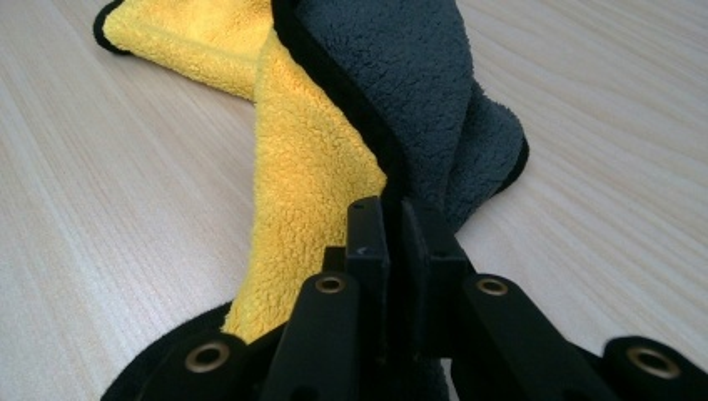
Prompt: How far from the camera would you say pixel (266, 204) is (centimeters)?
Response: Along the camera's viewing axis, pixel (266, 204) is 10.9 cm out.

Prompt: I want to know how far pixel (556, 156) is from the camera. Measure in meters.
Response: Pixel (556, 156) appears at a camera distance of 0.158 m.

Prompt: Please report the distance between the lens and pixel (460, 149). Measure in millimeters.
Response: Seen from the camera, pixel (460, 149) lies at a depth of 128 mm.

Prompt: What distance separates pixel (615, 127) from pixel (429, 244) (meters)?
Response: The vector from pixel (615, 127) to pixel (429, 244) has a length of 0.145 m.

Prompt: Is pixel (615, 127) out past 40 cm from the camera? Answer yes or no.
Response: no

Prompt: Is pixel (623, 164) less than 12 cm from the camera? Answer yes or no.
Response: no

